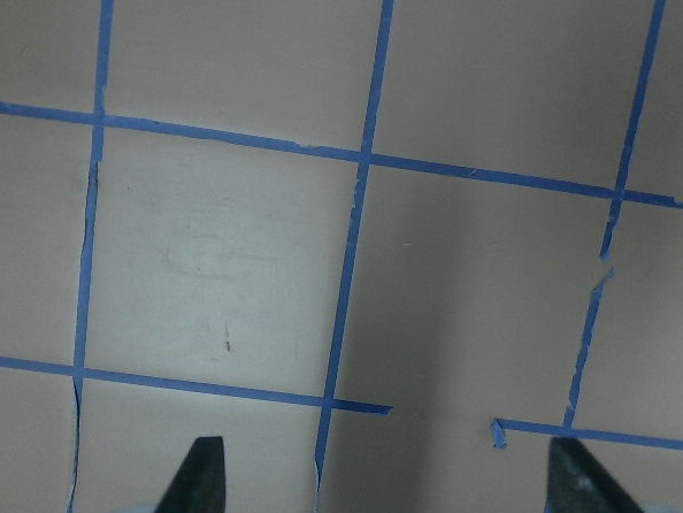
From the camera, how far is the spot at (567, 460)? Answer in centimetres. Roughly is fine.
It's roughly 12cm from the lens.
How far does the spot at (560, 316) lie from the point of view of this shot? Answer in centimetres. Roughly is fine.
It's roughly 51cm from the lens.
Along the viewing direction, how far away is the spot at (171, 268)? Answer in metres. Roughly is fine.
It's roughly 0.49m from the lens.
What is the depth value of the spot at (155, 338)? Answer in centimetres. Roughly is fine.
About 51cm from the camera.
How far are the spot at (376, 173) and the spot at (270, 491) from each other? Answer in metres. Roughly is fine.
Around 0.33m, point to point.
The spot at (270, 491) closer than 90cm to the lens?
Yes.
